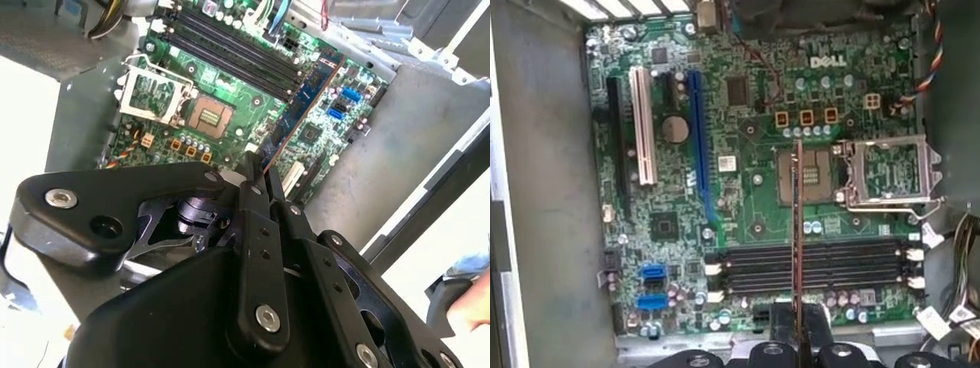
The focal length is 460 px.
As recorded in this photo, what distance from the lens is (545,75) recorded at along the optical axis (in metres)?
0.298

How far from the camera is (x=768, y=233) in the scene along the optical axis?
0.349 meters

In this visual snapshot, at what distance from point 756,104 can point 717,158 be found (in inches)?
1.98

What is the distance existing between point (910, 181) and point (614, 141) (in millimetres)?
224

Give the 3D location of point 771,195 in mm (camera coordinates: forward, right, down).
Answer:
(346, 28, 9)

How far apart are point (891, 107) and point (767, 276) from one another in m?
0.158

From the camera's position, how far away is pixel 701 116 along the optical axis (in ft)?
1.134

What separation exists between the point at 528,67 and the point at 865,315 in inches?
11.27

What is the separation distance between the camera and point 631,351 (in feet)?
1.232

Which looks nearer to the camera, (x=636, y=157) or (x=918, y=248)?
(x=918, y=248)

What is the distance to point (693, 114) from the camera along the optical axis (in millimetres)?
344

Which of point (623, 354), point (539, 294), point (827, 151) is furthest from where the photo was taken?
point (623, 354)

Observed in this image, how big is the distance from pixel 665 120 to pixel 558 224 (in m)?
0.105

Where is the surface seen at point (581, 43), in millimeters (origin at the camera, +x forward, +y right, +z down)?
(348, -115, -106)

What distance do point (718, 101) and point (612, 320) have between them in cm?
18.9

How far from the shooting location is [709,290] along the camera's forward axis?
1.116 ft

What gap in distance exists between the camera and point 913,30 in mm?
325

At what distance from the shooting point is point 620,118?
344mm

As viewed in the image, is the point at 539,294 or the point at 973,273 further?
the point at 973,273

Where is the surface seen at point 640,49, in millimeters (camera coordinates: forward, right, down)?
(347, -71, -102)

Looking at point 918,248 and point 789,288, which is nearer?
point 918,248

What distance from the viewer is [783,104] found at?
340 mm

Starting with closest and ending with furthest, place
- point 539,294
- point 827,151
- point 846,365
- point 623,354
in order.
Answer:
point 846,365 < point 539,294 < point 827,151 < point 623,354
